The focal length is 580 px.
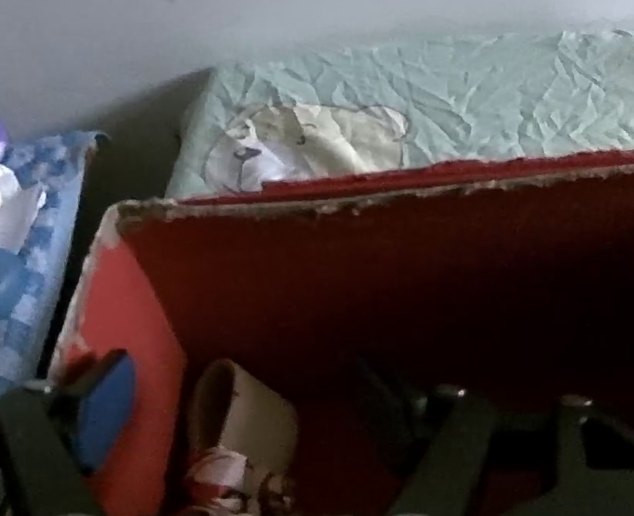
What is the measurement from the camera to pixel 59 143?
0.475 metres

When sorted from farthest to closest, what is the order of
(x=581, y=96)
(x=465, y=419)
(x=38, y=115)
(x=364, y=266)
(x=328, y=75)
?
(x=38, y=115)
(x=328, y=75)
(x=581, y=96)
(x=364, y=266)
(x=465, y=419)

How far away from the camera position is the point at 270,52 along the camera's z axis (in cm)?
51.8

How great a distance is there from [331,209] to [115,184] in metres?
0.509

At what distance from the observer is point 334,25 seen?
0.499 meters

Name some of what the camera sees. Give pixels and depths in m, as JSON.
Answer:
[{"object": "tan shoe", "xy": [253, 420], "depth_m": 0.217}, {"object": "red box", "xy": [500, 265], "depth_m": 0.190}]

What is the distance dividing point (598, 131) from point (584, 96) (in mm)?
49

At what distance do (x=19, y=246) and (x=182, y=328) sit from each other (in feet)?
0.764

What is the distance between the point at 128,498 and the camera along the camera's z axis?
0.536ft

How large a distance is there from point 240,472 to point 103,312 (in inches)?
3.22

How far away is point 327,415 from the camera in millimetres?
244

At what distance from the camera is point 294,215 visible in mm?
172

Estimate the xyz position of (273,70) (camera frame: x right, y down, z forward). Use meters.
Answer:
(-0.037, -0.166, 0.494)

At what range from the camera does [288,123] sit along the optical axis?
0.425 metres

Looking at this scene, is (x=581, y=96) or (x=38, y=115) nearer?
(x=581, y=96)

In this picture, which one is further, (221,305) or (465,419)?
(221,305)

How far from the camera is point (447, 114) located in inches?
16.32

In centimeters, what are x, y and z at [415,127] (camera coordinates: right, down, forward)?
(7.3, -9.4, 40.8)
